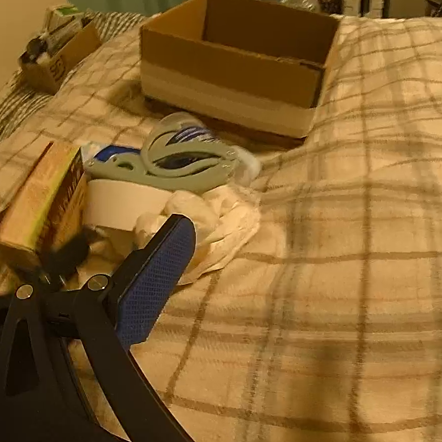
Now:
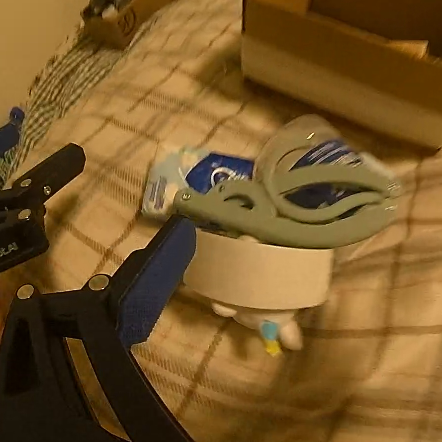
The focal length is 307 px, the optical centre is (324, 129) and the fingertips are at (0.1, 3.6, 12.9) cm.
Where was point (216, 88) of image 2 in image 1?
[123, 108]
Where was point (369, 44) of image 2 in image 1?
[229, 52]
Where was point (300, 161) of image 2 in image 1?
[170, 141]
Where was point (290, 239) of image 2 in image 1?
[148, 184]
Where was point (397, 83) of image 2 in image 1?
[251, 83]
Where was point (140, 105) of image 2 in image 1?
[65, 122]
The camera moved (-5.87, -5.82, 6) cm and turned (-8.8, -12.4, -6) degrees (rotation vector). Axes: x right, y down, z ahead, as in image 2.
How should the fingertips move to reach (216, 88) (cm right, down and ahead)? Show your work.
Match in image 1: (123, 108)
Lens distortion: too large to triangulate
Estimated depth: about 30.0 cm
Right of the camera: about -11.1 cm
Down from the camera: about -4.3 cm
Offset = (right, down, depth) - fingertips = (-11.1, -4.3, 30.0) - (0.1, 3.6, 12.9) = (-11.2, -7.9, 17.1) cm
Between the fingers? no
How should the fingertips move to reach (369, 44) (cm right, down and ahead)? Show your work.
Match in image 1: (229, 52)
Lens distortion: too large to triangulate
Estimated depth: about 22.6 cm
Right of the camera: about 3.4 cm
Down from the camera: about -6.5 cm
Offset = (right, down, depth) - fingertips = (3.4, -6.5, 22.6) - (0.1, 3.6, 12.9) = (3.3, -10.1, 9.7) cm
Between the fingers? no
